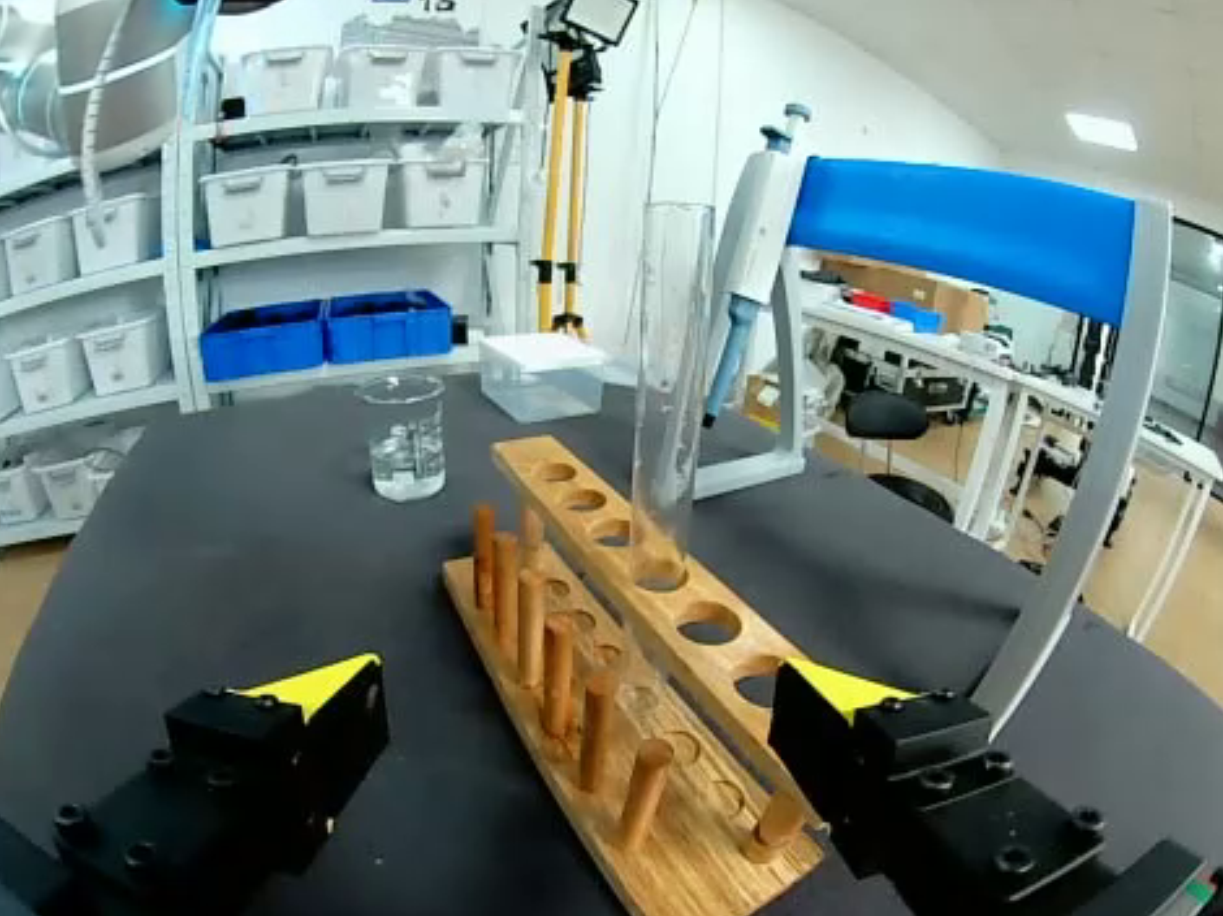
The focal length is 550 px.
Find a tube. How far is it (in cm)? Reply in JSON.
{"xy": [680, 227], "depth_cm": 14.0}
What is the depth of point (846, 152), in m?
2.897
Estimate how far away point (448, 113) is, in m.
1.456
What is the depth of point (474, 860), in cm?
16.2
